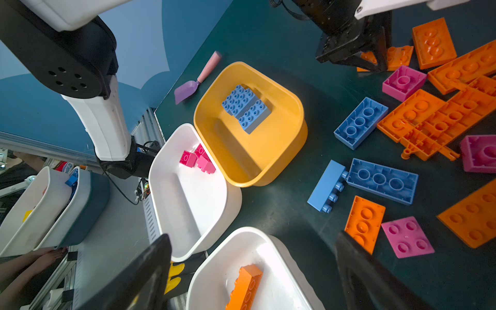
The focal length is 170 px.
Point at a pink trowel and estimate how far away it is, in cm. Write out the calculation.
Pixel: (186, 89)
Edges: (175, 100), (221, 56)
Span in pixels = √((221 - 175)² + (100 - 56)²) = 64 px
Actual span ≈ 19.8 cm
Distance = focal length × actual span / span in pixels = 170 × 19.8 / 64 = 52.6 cm
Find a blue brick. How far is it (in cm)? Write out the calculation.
Pixel: (388, 182)
Edges: (378, 195), (385, 166)
Span in pixels = √((385 - 378)² + (195 - 166)²) = 30 px
Actual span ≈ 3.4 cm
Distance = focal length × actual span / span in pixels = 170 × 3.4 / 30 = 19.3 cm
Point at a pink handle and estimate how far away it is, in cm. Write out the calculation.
Pixel: (216, 57)
Edges: (199, 82), (219, 53)
Span in pixels = √((219 - 199)² + (82 - 53)²) = 35 px
Actual span ≈ 10.1 cm
Distance = focal length × actual span / span in pixels = 170 × 10.1 / 35 = 49.1 cm
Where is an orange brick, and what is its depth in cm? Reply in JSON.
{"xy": [433, 42], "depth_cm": 23.4}
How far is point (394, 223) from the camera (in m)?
0.19
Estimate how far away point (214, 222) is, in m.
0.26
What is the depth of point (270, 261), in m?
0.26
